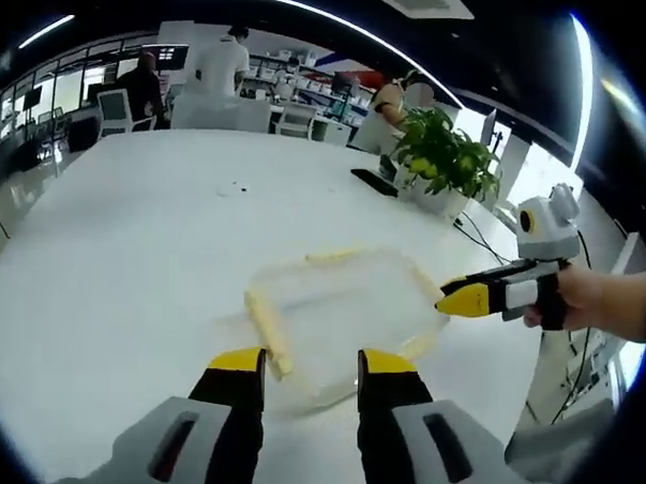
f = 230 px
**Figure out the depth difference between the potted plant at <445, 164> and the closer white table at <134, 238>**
About 34.8cm

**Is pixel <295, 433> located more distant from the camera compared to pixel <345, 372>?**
No

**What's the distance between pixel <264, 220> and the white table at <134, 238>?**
About 19.7cm

